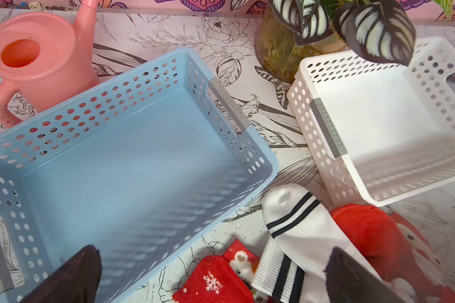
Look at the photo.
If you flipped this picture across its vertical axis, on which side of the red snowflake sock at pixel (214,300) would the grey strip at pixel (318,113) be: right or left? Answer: Left
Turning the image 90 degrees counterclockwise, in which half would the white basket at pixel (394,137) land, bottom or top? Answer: Top
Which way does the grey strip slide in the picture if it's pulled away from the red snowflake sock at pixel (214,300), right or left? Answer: Right
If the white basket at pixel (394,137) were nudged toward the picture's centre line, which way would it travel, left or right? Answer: Left
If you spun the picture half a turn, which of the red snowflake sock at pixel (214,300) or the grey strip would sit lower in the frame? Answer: The grey strip
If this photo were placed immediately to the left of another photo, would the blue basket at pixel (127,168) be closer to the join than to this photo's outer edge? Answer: No
